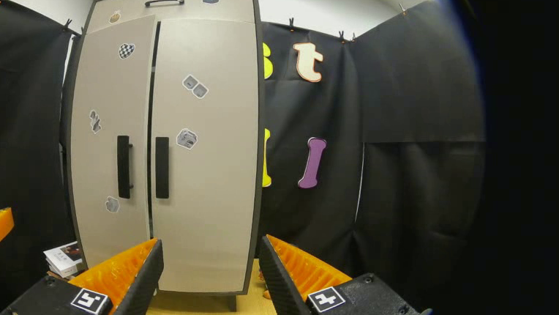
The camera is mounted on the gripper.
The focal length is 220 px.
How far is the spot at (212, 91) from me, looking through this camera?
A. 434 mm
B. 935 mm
A.

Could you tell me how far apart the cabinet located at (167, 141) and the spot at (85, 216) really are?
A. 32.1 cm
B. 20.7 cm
A.

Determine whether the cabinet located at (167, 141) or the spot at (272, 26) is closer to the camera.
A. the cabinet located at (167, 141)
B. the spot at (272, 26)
A.

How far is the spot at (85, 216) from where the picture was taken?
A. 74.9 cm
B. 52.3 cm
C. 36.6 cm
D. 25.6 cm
C.

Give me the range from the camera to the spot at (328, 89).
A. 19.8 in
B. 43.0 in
B.

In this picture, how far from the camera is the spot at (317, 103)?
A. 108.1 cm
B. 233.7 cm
A.

